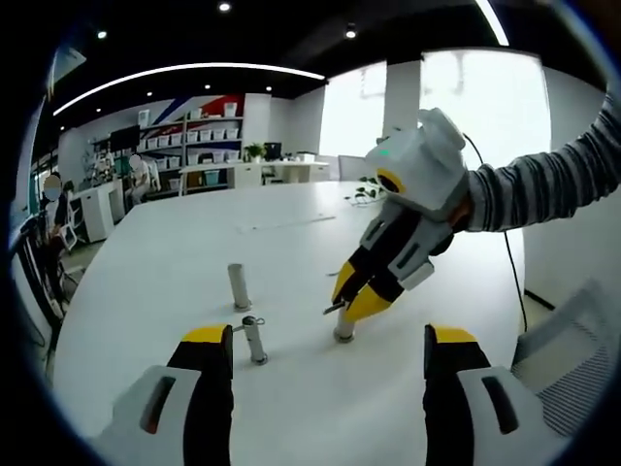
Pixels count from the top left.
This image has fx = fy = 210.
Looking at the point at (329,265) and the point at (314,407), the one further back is the point at (329,265).
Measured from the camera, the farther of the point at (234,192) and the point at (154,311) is the point at (234,192).
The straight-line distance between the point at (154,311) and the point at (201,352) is 23.6 cm.
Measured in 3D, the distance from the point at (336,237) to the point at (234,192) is 66.1 cm.
